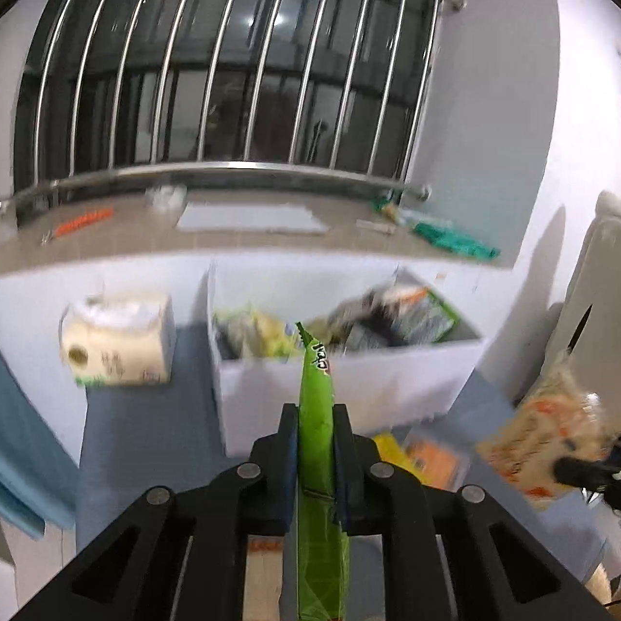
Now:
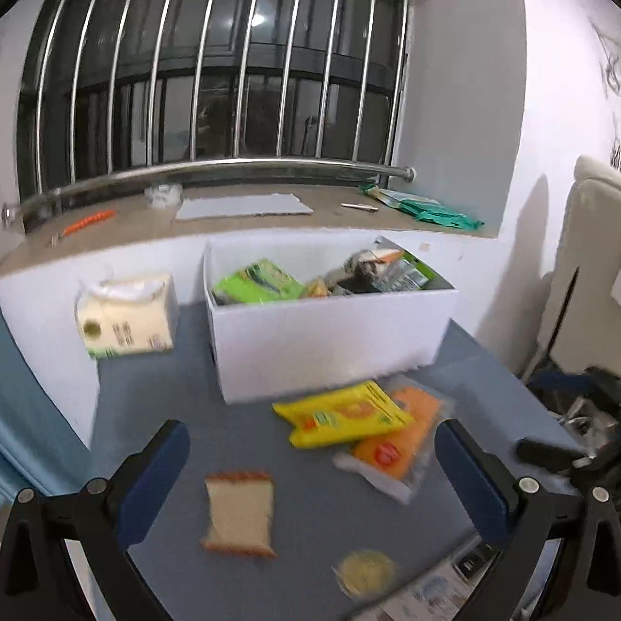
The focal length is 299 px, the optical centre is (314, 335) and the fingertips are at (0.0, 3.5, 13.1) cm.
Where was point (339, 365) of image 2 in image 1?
[355, 420]
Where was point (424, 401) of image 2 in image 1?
[441, 457]
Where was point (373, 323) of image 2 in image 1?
[398, 380]
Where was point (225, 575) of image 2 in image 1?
out of view
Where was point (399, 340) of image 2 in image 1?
[421, 392]
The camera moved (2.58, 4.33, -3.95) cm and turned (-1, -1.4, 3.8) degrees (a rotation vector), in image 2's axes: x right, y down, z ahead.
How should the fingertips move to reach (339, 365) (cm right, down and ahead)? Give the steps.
Same point in image 1: (355, 420)
Lens distortion: small
Corrected for the turn = (355, 420) rotated by (1, 1.4, -3.8) degrees = (368, 412)
Shift in y = 412 − 365 = 47 px
Pixels from centre = 412 − 335 = 77 px
Depth = (focal length × move down − pixels from centre × move ahead) / shift = (299 × 4.33 − 77 × (-3.95)) / 47 = (1294.67 − (-304.15)) / 47 = 1598.82 / 47 = 34.0 cm
Right of the camera = (x − centre x) × depth / focal length = (339 − 314) × 34.0 / 299 = 2.8 cm
Down from the camera = (y − centre y) × depth / focal length = (365 − 335) × 34.0 / 299 = 3.4 cm
From the fingertips = (right, down, depth) − fingertips = (2.8, 3.4, 34.0) − (0.0, 3.5, 13.1) = (2.8, -0.1, 20.9) cm
Between the fingers? no
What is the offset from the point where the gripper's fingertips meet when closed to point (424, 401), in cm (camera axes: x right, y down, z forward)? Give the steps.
Same point in image 1: (441, 457)
Lens distortion: too large to triangulate
Depth ≈ 32.0 cm
Right of the camera ≈ 12.6 cm
Down from the camera ≈ 7.6 cm
From the fingertips = (right, down, depth) − fingertips = (12.6, 7.6, 32.0) − (0.0, 3.5, 13.1) = (12.6, 4.1, 18.9) cm
Between the fingers? no
